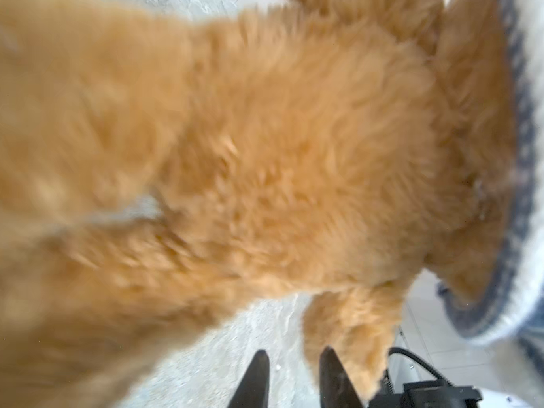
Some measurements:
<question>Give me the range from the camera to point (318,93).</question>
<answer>Roughly 7.7 cm.</answer>
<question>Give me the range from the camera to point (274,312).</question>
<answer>Roughly 32.7 cm.</answer>
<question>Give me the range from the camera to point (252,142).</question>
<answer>Roughly 7.6 cm.</answer>
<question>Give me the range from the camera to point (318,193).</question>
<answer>Roughly 8.1 cm.</answer>
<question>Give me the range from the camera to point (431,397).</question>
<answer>Roughly 31.1 cm.</answer>
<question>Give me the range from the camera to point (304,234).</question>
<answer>Roughly 8.4 cm.</answer>
